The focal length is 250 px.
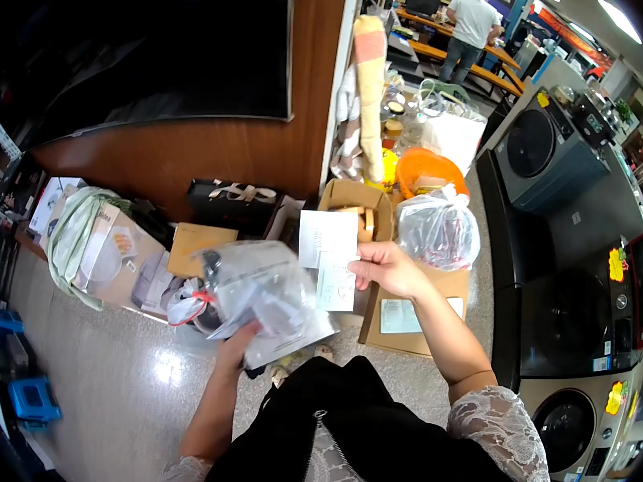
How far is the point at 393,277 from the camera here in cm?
30.0

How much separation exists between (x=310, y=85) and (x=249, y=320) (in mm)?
404

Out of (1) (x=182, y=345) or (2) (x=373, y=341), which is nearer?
(2) (x=373, y=341)

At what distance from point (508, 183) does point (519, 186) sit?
0.376 feet

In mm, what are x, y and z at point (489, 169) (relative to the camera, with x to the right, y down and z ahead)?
(1353, -590, 1603)

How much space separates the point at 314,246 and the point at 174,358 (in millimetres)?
1371

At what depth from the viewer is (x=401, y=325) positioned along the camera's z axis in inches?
20.73

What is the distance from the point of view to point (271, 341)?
36.0cm

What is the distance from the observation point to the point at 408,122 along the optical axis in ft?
2.327

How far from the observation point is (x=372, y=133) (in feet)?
1.408

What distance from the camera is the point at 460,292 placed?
567mm

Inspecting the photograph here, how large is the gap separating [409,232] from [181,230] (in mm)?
676

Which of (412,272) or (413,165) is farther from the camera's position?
(413,165)

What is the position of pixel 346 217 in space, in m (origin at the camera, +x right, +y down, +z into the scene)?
(0.034, -0.031, 0.334)

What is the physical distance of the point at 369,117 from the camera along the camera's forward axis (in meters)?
0.393

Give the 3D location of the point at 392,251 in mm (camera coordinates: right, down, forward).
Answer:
(92, 13, 312)

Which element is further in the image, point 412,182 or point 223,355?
point 412,182

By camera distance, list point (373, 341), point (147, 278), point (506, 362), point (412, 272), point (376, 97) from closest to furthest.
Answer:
point (412, 272) < point (376, 97) < point (373, 341) < point (147, 278) < point (506, 362)

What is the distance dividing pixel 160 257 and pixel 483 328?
70.92 inches

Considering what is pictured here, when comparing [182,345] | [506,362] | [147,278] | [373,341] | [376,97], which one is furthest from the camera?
[506,362]

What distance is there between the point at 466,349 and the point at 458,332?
31 millimetres

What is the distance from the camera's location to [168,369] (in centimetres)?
111.4

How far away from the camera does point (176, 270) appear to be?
68.9 centimetres
